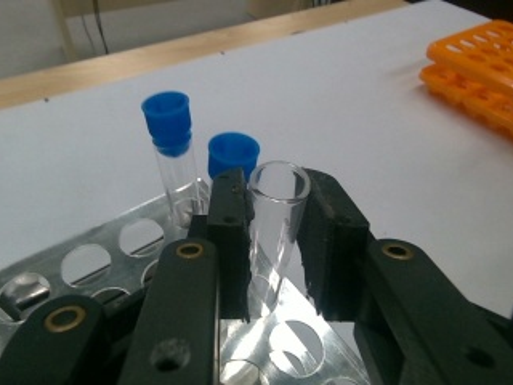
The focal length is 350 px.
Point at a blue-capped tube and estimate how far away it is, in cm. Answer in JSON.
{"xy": [165, 109], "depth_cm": 11.7}
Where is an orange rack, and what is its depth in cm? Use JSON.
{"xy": [484, 76], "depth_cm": 30.3}
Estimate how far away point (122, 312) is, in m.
0.071
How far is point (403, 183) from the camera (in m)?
0.275
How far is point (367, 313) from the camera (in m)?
0.075
